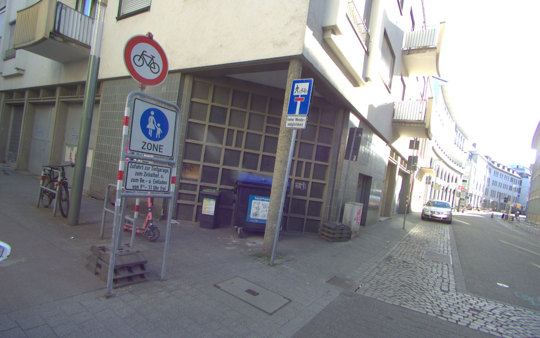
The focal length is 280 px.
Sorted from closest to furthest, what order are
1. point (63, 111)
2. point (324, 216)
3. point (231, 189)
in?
point (231, 189) → point (324, 216) → point (63, 111)

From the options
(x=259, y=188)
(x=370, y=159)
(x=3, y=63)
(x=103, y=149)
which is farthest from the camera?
(x=3, y=63)

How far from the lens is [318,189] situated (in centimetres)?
786

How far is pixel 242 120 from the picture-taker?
737cm

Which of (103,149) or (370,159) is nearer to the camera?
(103,149)

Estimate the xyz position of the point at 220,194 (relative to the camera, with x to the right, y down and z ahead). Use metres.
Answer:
(-1.23, 0.42, 6.77)

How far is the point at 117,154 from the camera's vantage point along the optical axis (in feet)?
26.8

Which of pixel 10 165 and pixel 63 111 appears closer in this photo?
pixel 63 111

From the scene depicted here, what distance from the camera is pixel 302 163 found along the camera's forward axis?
25.4ft

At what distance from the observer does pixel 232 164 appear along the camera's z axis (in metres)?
7.35

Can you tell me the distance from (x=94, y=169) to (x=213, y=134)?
15.0 feet

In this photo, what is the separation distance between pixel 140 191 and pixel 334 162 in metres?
5.77

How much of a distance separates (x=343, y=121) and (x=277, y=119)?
1.93m

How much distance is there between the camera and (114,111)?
848 cm

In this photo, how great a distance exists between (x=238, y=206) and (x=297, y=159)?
2280mm

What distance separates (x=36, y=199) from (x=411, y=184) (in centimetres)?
2275

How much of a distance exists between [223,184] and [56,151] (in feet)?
27.1

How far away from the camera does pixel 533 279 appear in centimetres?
622

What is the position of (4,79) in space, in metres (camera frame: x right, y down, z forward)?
(-13.82, -4.82, 14.40)

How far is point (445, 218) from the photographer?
1810 centimetres

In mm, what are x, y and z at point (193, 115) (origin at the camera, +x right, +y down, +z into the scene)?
(-1972, -1497, 7071)

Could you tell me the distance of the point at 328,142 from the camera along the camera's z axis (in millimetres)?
7867

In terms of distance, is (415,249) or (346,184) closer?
(346,184)
